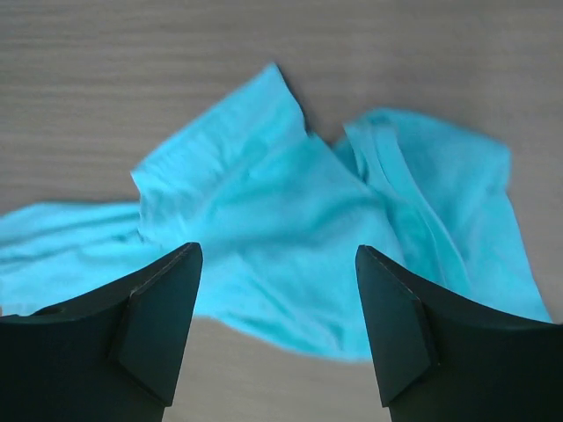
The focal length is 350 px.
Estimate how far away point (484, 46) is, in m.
0.232
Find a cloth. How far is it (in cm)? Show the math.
Location: (291, 229)
Endpoints: (266, 340), (298, 103)
Size in pixels = sqrt((298 - 266)^2 + (340 - 103)^2) = 239 px
Actual size ≈ 20.6 cm
Distance = focal length * actual size / size in pixels = 350 * 20.6 / 239 = 30.2 cm
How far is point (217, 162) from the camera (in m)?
0.299
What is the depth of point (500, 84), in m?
0.234
